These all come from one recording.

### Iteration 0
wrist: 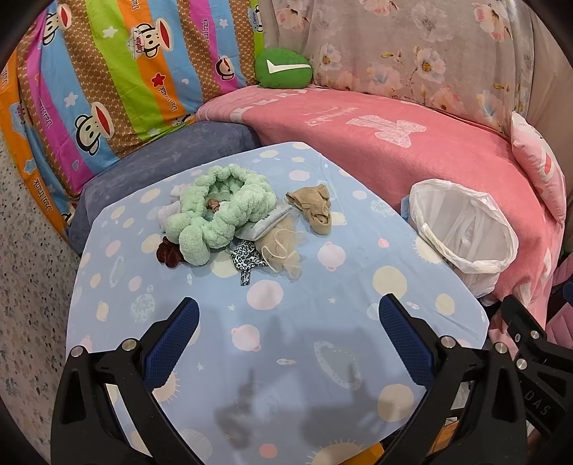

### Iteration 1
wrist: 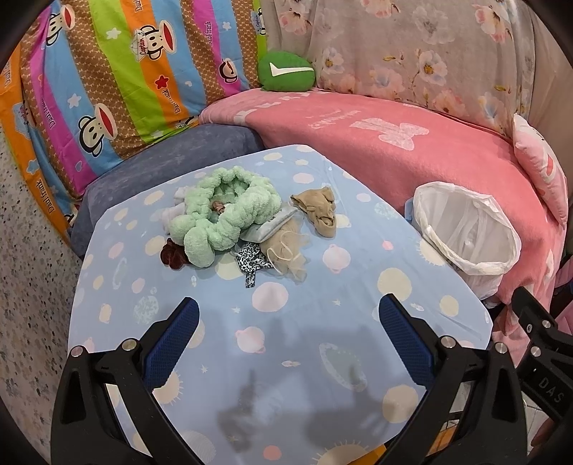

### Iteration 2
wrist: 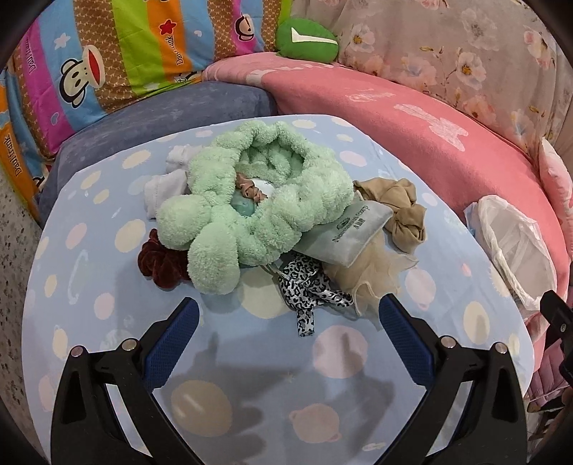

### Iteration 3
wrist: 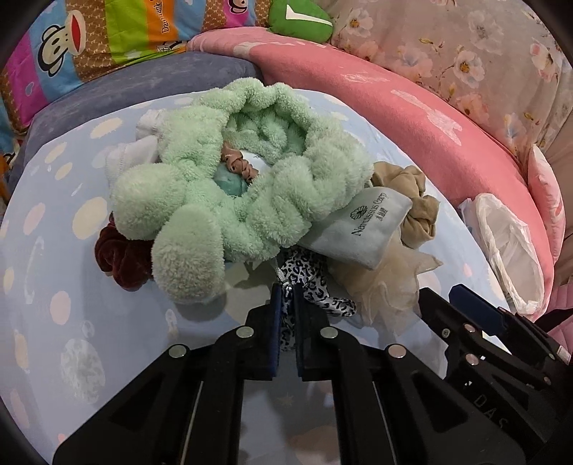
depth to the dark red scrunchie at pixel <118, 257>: 0.116 meters
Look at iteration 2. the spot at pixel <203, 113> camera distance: 0.519 meters
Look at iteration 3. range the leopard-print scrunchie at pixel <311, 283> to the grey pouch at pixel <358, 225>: 0.046 meters
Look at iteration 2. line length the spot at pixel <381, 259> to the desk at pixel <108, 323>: 0.257 meters
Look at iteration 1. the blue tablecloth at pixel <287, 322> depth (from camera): 0.252 meters
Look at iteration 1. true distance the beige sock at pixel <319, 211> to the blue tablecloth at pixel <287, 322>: 0.175 meters
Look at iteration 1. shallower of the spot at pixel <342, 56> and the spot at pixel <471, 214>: The spot at pixel <471, 214>
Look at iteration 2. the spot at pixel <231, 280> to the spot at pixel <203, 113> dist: 0.560 meters
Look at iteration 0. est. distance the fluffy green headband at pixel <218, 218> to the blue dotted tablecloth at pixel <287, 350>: 0.188 meters
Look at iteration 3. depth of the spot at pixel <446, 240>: 0.215 meters
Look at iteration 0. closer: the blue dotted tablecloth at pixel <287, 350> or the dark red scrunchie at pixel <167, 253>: The blue dotted tablecloth
